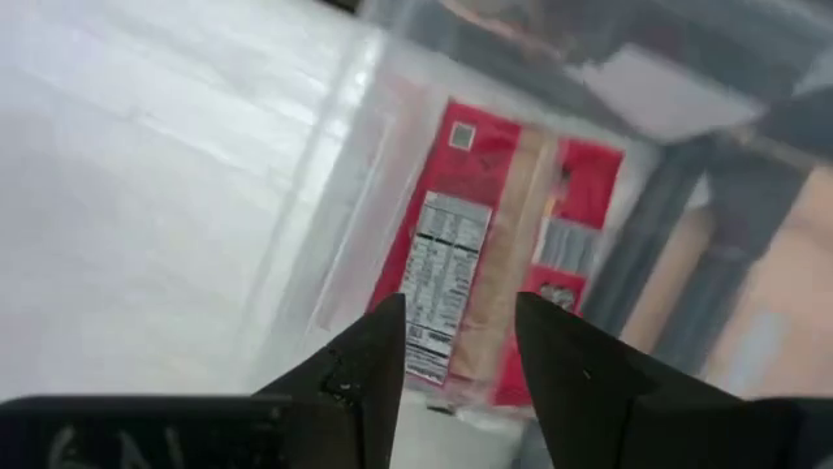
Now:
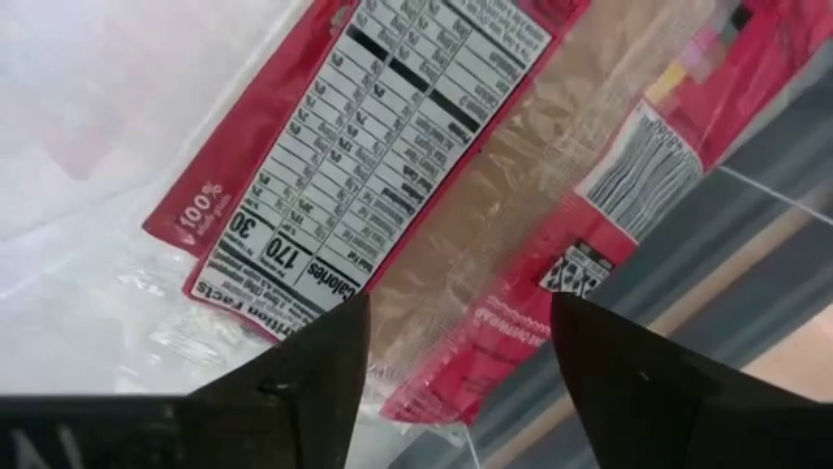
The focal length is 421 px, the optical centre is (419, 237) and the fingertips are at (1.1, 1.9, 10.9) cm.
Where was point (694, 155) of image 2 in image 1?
[586, 227]
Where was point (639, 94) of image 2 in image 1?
[540, 214]
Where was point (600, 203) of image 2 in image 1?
[547, 264]
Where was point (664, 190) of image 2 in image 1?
[579, 247]
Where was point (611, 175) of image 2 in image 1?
[545, 250]
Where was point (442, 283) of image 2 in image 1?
[489, 324]
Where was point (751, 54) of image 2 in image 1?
[582, 181]
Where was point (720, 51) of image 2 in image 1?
[565, 186]
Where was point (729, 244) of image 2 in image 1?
[648, 263]
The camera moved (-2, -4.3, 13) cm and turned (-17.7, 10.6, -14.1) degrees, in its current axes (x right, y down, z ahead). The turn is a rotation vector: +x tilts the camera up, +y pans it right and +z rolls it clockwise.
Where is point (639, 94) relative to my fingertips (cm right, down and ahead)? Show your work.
Match in image 1: (540, 214)
Lens distortion: small
Corrected for the turn = (540, 214) rotated by (17.7, -10.6, 14.1) degrees = (482, 104)
Disparity in x = 482 − 639 = -157 px
Pixels from centre = 482 − 419 = 63 px
Depth = (focal length × move right − pixels from centre × move ahead) / disparity = (421 × (-2) − 63 × 13) / (-157) = (-842 − 819) / (-157) = -1661 / (-157) = 10.6 cm
Right of the camera = (x − centre x) × depth / focal length = (639 − 419) × 10.6 / 421 = 5.5 cm
Down from the camera = (y − centre y) × depth / focal length = (94 − 237) × 10.6 / 421 = -3.6 cm
Offset = (right, down, depth) − fingertips = (5.5, -3.6, 10.6) − (1.1, 1.9, 10.9) = (4.4, -5.5, -0.3) cm
Between the fingers? no
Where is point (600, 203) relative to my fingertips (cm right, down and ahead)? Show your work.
Match in image 1: (547, 264)
Lens distortion: small
Corrected for the turn = (547, 264) rotated by (17.7, -10.6, 14.1) degrees = (473, 155)
Disparity in x = 473 − 600 = -127 px
Pixels from centre = 473 − 419 = 54 px
Depth = (focal length × move right − pixels from centre × move ahead) / disparity = (421 × (-2) − 54 × 13) / (-127) = (-842 − 702) / (-127) = -1544 / (-127) = 12.2 cm
Right of the camera = (x − centre x) × depth / focal length = (600 − 419) × 12.2 / 421 = 5.2 cm
Down from the camera = (y − centre y) × depth / focal length = (203 − 237) × 12.2 / 421 = -1.0 cm
Offset = (right, down, depth) − fingertips = (5.2, -1.0, 12.2) − (1.1, 1.9, 10.9) = (4.1, -2.9, 1.3) cm
Between the fingers? no
